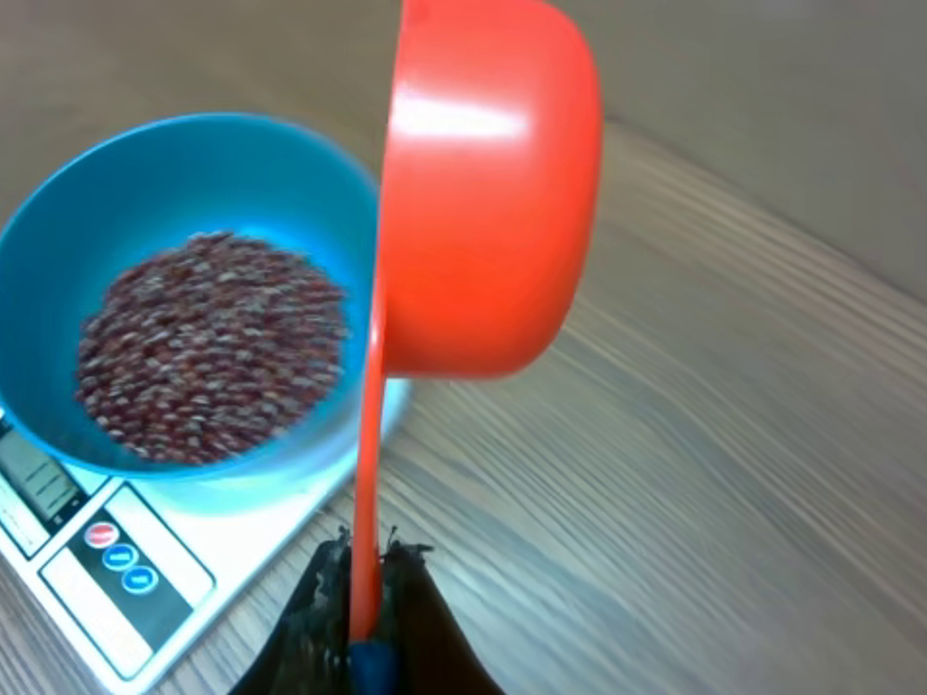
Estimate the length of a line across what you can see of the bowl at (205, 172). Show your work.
True size ~ 15.9 cm
Edges: (174, 118), (174, 475)
Size in the image = 475 - 118 = 357 px
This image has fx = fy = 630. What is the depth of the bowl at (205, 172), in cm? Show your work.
Distance from the camera = focal length * true size / size in the image = 630 * 15.9 / 357 = 28.1 cm
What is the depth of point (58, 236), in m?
0.282
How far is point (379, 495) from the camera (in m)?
0.310
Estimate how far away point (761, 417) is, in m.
0.324
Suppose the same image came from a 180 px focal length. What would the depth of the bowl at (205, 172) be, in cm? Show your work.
Distance from the camera = focal length * true size / size in the image = 180 * 15.9 / 357 = 8.0 cm
